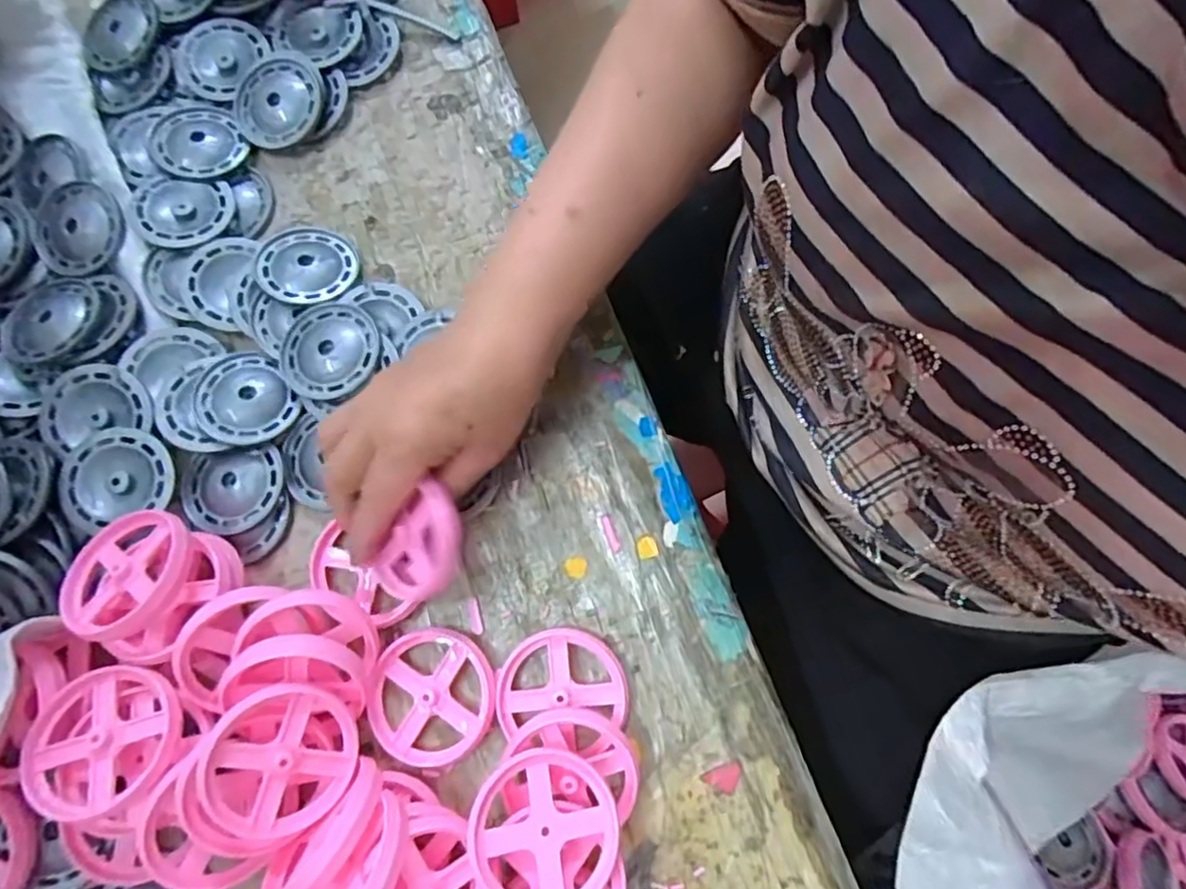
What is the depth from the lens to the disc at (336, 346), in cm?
36.2
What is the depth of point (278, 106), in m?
0.40
